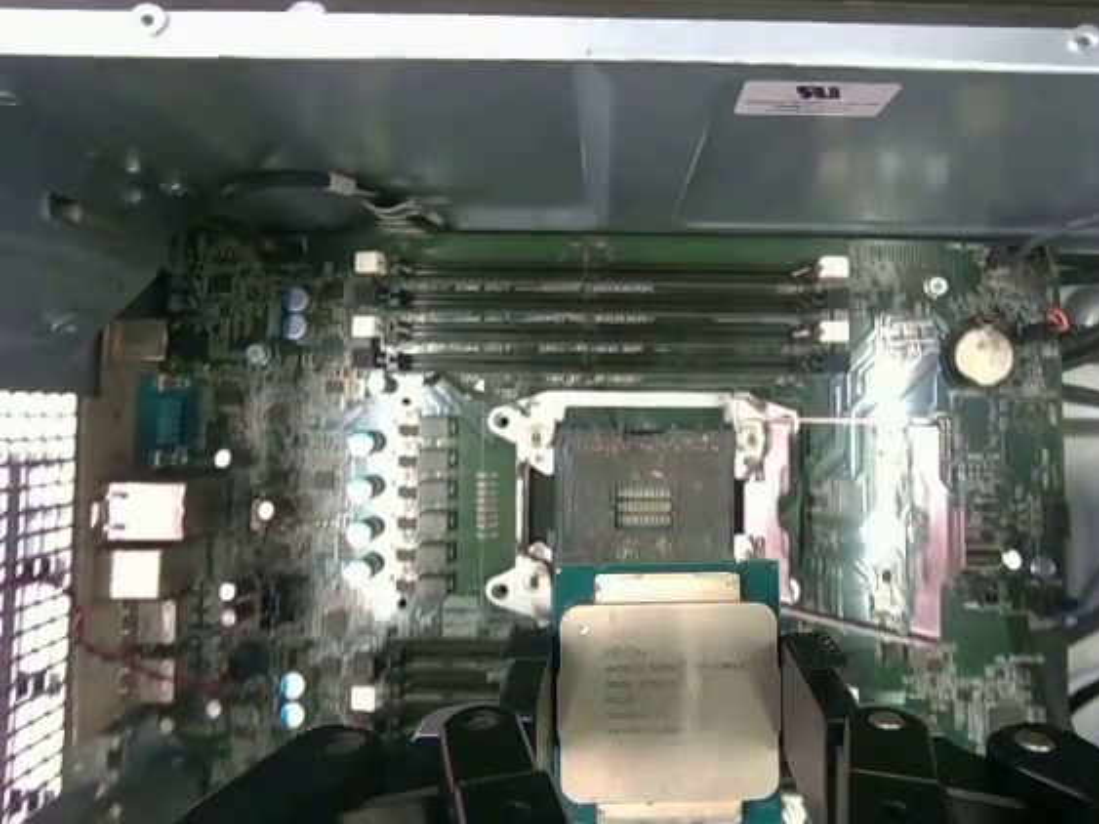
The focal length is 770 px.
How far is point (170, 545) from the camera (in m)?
0.231
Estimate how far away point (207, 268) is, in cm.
26.0
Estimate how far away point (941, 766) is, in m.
0.104
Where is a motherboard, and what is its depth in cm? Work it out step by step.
Location: (401, 424)
Edges: (106, 514), (1062, 478)
Size in pixels = √((1062 − 106)² + (514 − 478)²) = 957 px
Actual size ≈ 30.5 cm
Distance = focal length × actual size / size in pixels = 770 × 30.5 / 957 = 24.5 cm
